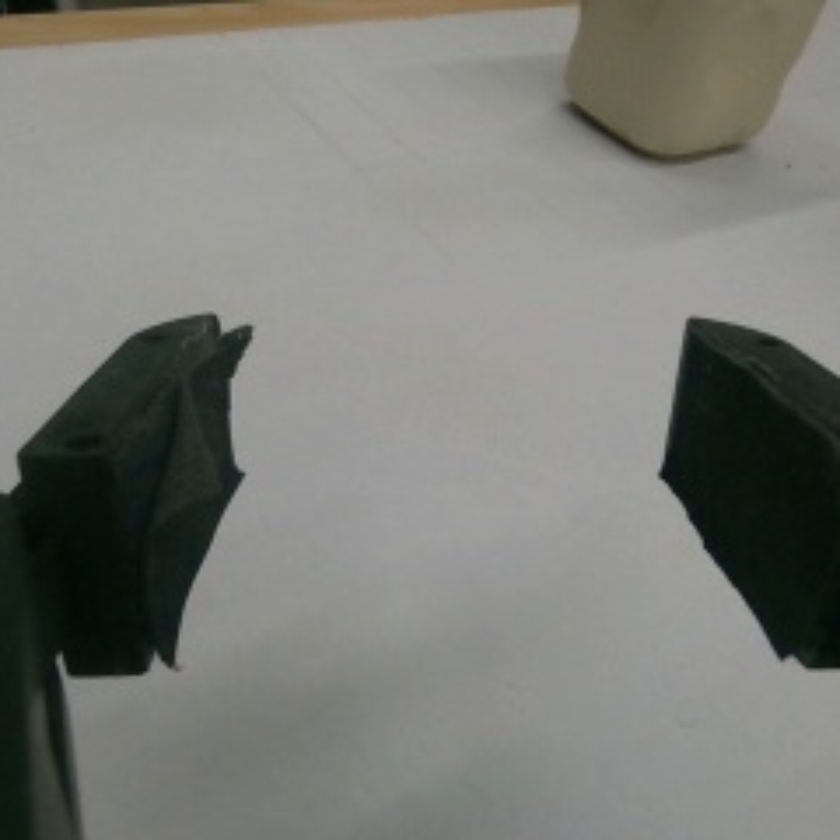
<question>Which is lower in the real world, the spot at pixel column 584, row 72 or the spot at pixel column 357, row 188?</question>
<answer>spot at pixel column 357, row 188</answer>
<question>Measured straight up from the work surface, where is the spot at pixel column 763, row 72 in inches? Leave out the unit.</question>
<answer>1.6</answer>
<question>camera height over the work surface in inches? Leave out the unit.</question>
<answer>5.8</answer>
